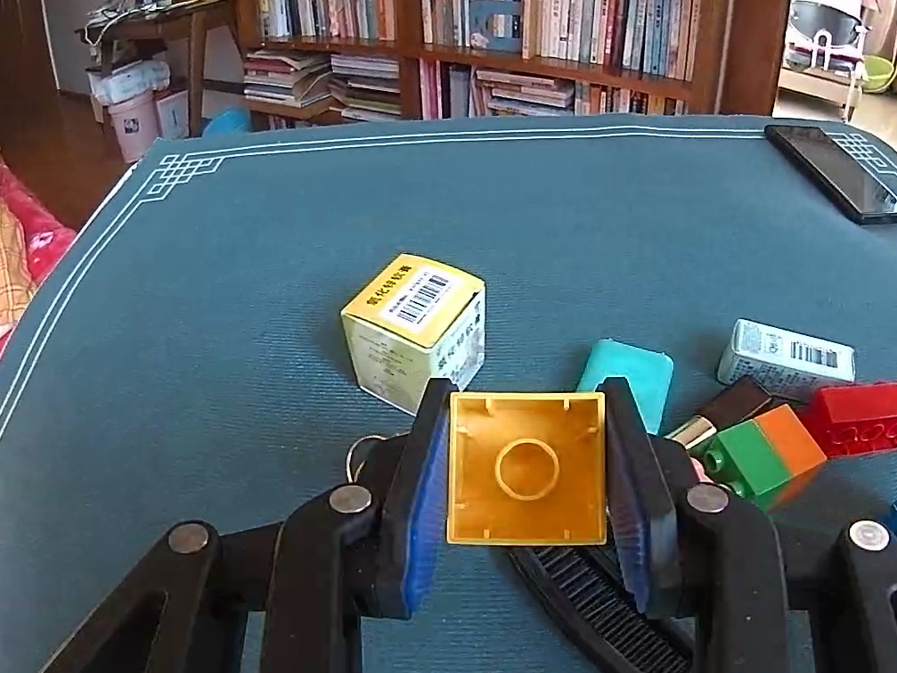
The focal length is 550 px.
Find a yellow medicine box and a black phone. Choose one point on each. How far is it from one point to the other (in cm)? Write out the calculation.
Yellow medicine box: pixel (415, 329), depth ≈ 20.4 cm
Black phone: pixel (839, 175), depth ≈ 42.1 cm
Gap in the image plane ≈ 33.5 cm
Depth gap = 42.1 - 20.4 = 21.7 cm
Distance = √(gap in the image plane² + depth gap²) = √(33.5² + 21.7²) = 39.9 cm
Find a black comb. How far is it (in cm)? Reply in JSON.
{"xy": [603, 621], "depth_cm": 15.0}
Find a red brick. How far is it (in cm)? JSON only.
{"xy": [873, 418], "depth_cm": 19.4}
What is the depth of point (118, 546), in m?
0.16
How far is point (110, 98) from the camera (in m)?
2.03
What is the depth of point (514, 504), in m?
0.10
